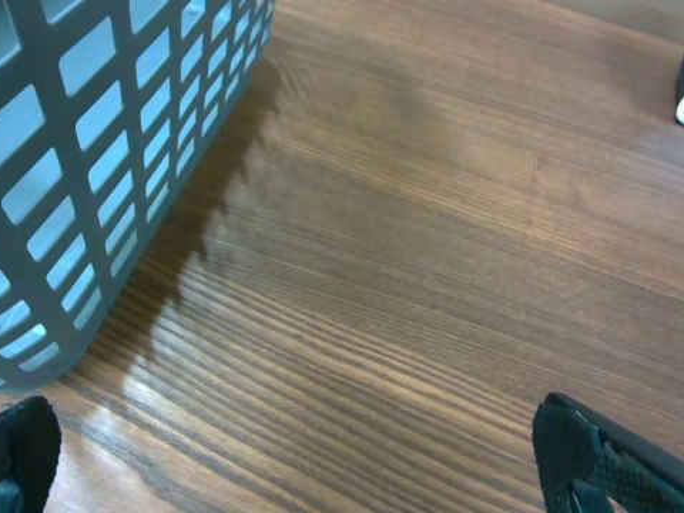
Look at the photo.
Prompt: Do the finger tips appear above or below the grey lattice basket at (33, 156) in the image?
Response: below

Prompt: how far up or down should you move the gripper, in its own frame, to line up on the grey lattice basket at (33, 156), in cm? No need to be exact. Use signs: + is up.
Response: 4

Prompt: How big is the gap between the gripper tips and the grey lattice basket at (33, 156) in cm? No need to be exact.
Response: 10

